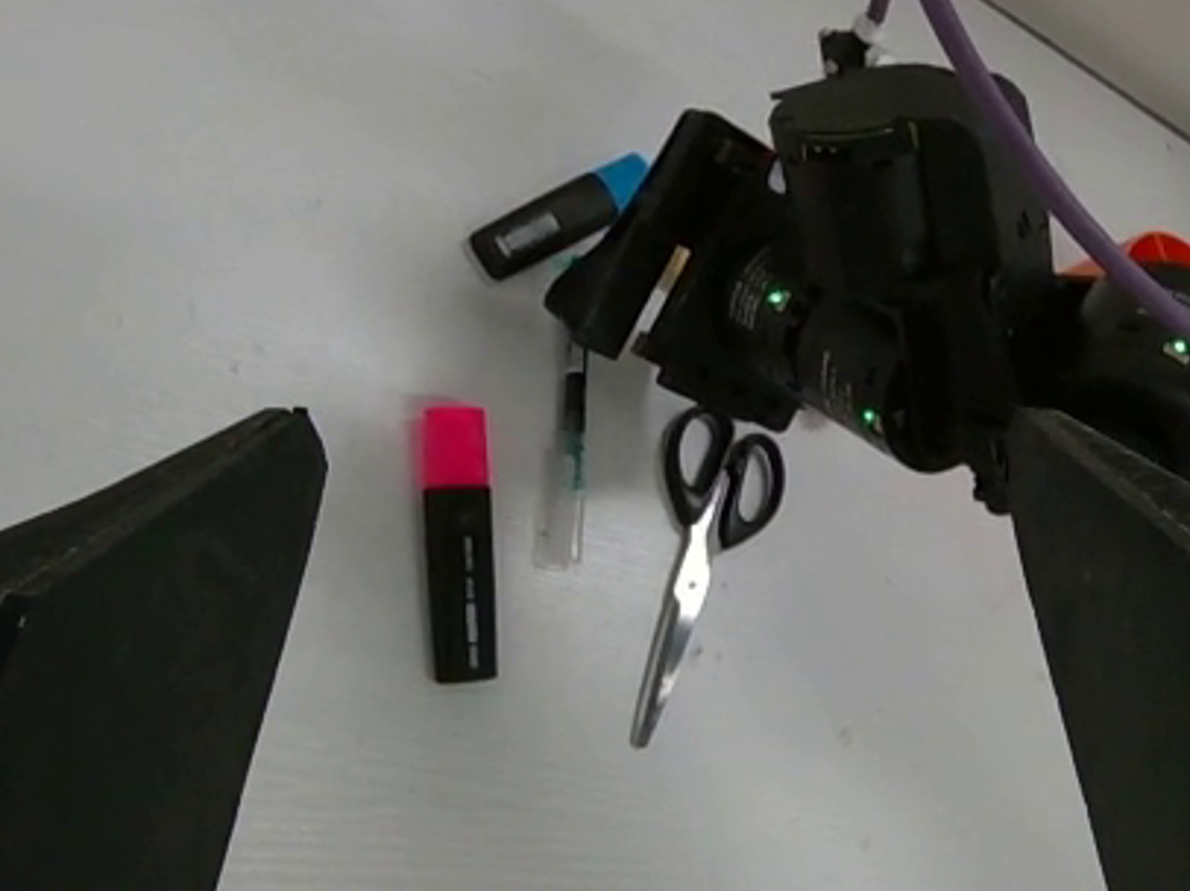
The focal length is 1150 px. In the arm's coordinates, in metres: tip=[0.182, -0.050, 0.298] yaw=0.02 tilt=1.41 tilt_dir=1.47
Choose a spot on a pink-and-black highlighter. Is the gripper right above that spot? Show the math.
Pink-and-black highlighter: pixel (452, 435)
Spot straight below the gripper: (151, 706)
Gap right in the image ≈ 0.086 m
Gap up in the image ≈ 0.105 m
Image right, in the arm's axes = (cos(yaw), sin(yaw)) = (cos(0.02), sin(0.02)) = (1.000, 0.020)
Image up, in the arm's axes = (-sin(yaw), cos(yaw)) = (-0.020, 1.000)
Move = gap right × image right + gap up × image up = 0.086 × (1.000, 0.020) + 0.105 × (-0.020, 1.000) = (0.084, 0.107) m
Target = tip + move = (0.182, -0.050) + (0.084, 0.107) = (0.266, 0.057) m
Length of the move = √(0.084² + 0.107²) = 0.136 m
Lined up (within 0.02 m)? 0.136 ≥ 0.02, so no
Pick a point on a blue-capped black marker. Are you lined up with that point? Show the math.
Blue-capped black marker: pixel (590, 200)
Spot straight below the gripper: (151, 706)
Gap right in the image ≈ 0.142 m
Gap up in the image ≈ 0.232 m
Image right, in the arm's axes = (cos(yaw), sin(yaw)) = (cos(0.02), sin(0.02)) = (1.000, 0.020)
Image up, in the arm's axes = (-sin(yaw), cos(yaw)) = (-0.020, 1.000)
Move = gap right × image right + gap up × image up = 0.142 × (1.000, 0.020) + 0.232 × (-0.020, 1.000) = (0.137, 0.235) m
Target = tip + move = (0.182, -0.050) + (0.137, 0.235) = (0.319, 0.185) m
Length of the move = √(0.137² + 0.235²) = 0.272 m
Lined up (within 0.02 m)? 0.272 ≥ 0.02, so no
